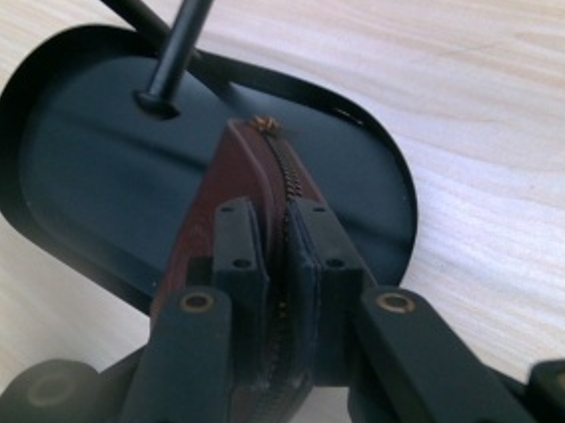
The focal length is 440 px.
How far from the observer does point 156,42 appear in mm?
206

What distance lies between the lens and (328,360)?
8.2 centimetres

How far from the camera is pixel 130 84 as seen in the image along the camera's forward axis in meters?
0.295

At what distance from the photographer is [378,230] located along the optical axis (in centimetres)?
24.0

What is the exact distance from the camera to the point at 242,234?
92 millimetres

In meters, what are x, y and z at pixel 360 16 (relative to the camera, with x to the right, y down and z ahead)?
(0.045, -0.115, 0.261)

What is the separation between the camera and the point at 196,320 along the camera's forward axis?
66 mm

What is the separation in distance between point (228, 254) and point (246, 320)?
0.042 feet

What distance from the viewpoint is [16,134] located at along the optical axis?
30.8cm

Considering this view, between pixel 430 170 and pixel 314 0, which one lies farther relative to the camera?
pixel 314 0

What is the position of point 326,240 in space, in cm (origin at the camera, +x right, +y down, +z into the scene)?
(0.9, 0.6, 9.0)

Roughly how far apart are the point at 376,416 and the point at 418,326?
16 mm

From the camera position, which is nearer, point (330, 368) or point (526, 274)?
point (330, 368)

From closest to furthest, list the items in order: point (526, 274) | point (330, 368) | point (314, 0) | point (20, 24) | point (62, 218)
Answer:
point (330, 368) < point (526, 274) < point (314, 0) < point (62, 218) < point (20, 24)

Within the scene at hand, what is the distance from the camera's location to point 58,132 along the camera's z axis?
0.307m

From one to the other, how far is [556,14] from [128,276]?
0.280 metres

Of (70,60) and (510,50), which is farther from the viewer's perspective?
(70,60)

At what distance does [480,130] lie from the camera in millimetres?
236

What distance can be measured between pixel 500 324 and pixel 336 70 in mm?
160

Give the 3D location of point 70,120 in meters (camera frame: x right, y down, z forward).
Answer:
(-0.157, -0.068, 0.306)

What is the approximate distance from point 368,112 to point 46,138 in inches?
9.26

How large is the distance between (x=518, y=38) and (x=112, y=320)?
28.4 cm

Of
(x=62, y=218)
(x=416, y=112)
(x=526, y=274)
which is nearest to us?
(x=526, y=274)
